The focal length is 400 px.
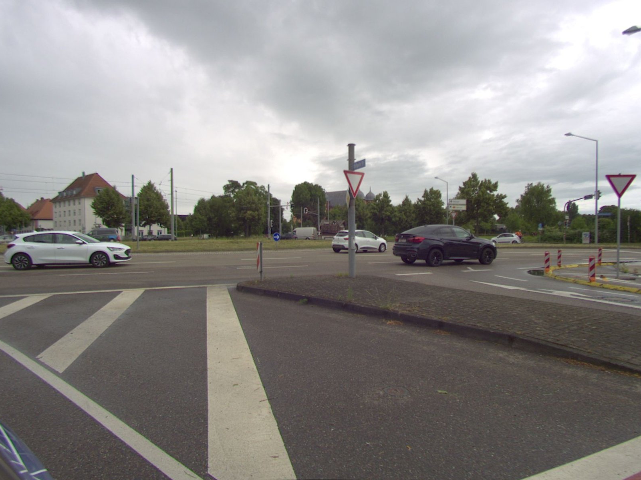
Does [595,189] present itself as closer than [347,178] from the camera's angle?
No

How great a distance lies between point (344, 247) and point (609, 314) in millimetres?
18504

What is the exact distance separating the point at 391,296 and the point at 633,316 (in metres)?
3.54

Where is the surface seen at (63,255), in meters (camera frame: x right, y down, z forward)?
(-9.95, 0.59, 15.52)

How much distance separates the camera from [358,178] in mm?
11226

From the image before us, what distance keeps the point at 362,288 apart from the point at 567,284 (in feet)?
19.8

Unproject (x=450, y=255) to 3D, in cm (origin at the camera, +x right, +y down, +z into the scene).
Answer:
(540, 64, 1653)

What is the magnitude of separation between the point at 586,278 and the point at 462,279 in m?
4.12

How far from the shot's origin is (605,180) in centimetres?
1235

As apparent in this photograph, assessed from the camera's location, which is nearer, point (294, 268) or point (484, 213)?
point (294, 268)

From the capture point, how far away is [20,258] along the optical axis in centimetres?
1527

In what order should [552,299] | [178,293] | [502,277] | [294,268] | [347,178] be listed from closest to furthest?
[552,299], [178,293], [347,178], [502,277], [294,268]

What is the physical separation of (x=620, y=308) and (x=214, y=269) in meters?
12.7

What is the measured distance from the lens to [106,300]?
8398 mm

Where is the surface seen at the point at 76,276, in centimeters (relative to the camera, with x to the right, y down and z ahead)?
(-818, 118, 1344)

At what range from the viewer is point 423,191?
68.3 m

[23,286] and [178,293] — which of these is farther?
[23,286]

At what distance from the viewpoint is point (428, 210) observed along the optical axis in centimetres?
6737

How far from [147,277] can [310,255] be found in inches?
475

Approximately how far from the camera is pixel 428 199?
71.1 m

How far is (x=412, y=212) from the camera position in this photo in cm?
6857

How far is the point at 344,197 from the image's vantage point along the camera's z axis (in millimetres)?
11194

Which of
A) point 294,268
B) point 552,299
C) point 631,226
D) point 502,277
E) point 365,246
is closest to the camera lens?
point 552,299
